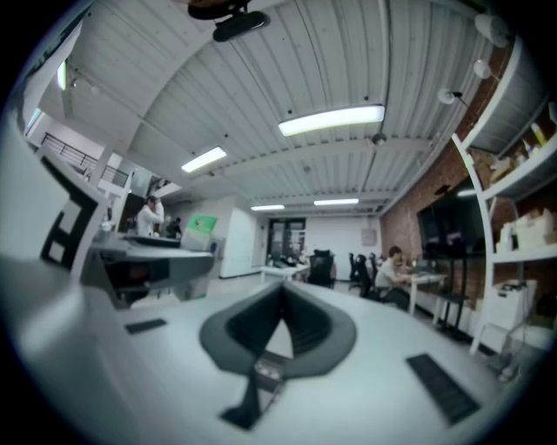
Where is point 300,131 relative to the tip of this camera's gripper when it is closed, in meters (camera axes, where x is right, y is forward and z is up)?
(0.241, 1.312, 1.131)

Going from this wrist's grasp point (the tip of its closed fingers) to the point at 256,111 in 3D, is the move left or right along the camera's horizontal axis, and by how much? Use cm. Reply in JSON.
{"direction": "left", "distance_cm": 35.4}

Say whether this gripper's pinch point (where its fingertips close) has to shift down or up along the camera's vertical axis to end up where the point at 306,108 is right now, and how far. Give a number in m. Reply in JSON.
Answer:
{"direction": "up", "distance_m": 1.551}

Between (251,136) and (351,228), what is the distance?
4.518 meters

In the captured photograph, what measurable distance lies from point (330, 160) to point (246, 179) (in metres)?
2.212

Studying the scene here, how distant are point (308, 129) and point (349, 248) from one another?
172.85 inches

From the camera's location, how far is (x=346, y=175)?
2.839 meters

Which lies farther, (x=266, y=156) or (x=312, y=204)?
(x=312, y=204)

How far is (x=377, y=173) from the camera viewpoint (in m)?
2.557

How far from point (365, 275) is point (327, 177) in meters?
2.336

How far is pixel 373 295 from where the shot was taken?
5.286 ft

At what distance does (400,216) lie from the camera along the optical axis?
2753mm

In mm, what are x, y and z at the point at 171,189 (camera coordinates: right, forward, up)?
(-4268, 4084, 1169)

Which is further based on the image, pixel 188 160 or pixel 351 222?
pixel 351 222

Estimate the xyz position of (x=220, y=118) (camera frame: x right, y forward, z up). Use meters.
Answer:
(-0.942, 1.611, 1.558)

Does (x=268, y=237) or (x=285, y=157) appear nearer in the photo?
(x=285, y=157)

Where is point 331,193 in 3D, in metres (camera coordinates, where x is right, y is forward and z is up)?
(1.523, 3.832, 0.799)

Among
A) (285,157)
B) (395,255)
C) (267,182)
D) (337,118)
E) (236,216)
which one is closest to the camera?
(337,118)

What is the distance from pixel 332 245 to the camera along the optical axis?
471.7 cm

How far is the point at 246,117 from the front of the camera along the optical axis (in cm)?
162.9

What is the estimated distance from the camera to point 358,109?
3.274 feet

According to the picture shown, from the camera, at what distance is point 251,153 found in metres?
2.428

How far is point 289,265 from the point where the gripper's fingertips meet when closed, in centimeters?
279.8

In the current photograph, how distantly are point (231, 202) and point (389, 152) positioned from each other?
453.7cm

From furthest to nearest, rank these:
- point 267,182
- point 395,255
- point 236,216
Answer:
point 236,216 → point 267,182 → point 395,255

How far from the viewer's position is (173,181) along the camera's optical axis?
3560 mm

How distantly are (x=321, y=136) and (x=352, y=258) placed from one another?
3595 millimetres
